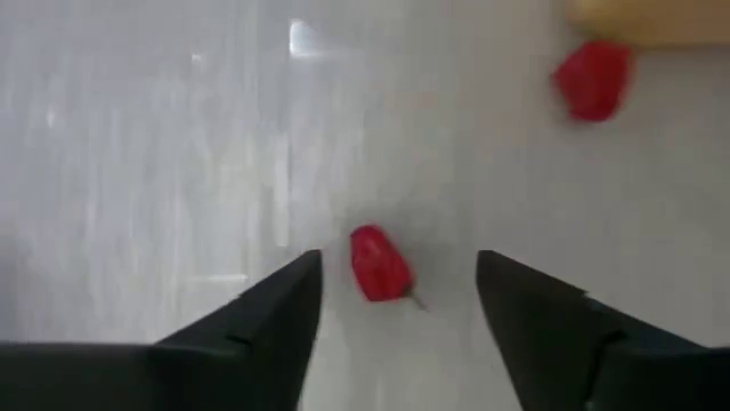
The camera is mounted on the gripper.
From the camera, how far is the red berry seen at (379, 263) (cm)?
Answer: The distance between the camera and the red berry seen at (379, 263) comes out to 16.2 centimeters.
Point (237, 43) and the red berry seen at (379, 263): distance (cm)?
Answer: Measured point to point, point (237, 43) and the red berry seen at (379, 263) are 13.1 centimeters apart.
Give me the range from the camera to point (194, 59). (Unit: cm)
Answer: The distance between the lens and point (194, 59) is 18.6 centimeters.
